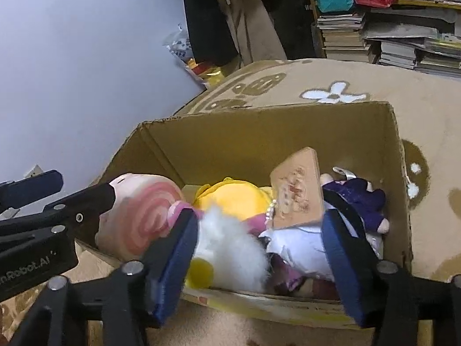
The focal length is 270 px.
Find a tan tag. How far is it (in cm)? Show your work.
Position in the image: (296, 185)
Opposite edges: (290, 156), (300, 225)
Apparent span = √((300 - 290)² + (225 - 156)²) = 70 px
Real span ≈ 4.1 cm
Depth = focal length × real span / apparent span = 270 × 4.1 / 70 = 15.8 cm
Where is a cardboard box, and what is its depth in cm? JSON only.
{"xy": [239, 143], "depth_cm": 25.5}
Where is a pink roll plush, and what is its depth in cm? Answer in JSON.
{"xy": [137, 219], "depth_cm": 18.0}
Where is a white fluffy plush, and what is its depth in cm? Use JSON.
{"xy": [237, 257], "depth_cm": 13.3}
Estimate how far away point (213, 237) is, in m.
0.139
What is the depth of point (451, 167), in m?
0.248
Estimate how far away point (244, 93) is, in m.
0.530
